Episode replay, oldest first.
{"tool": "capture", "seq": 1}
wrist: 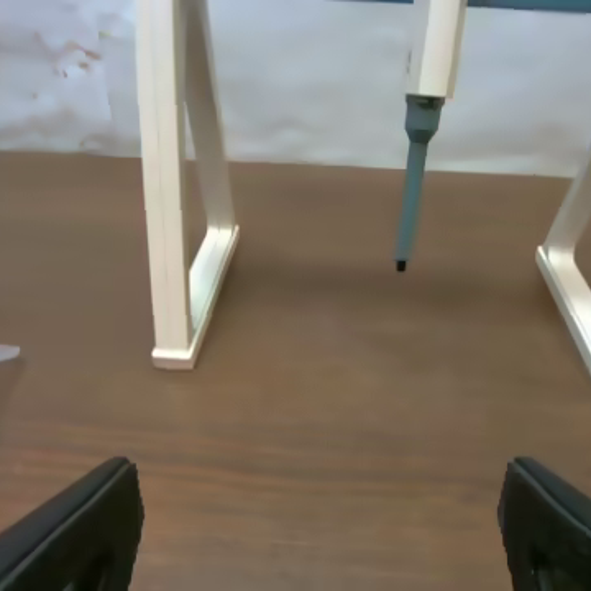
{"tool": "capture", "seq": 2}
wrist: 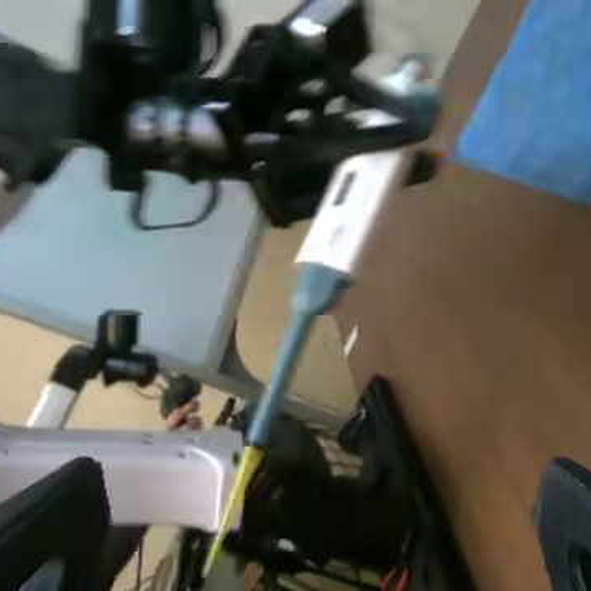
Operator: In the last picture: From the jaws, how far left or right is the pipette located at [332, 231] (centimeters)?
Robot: 0.2cm to the right
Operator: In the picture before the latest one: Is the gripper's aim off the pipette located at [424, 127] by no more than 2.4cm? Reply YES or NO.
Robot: NO
